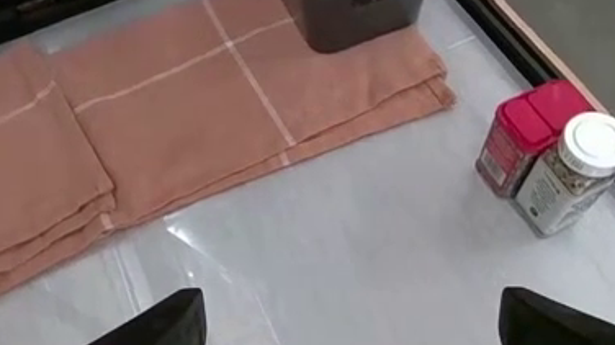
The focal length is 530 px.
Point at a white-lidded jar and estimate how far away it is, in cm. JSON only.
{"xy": [579, 165], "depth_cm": 35.6}
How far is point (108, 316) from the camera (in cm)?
43.5
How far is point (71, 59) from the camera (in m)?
0.56
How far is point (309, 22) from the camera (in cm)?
51.5
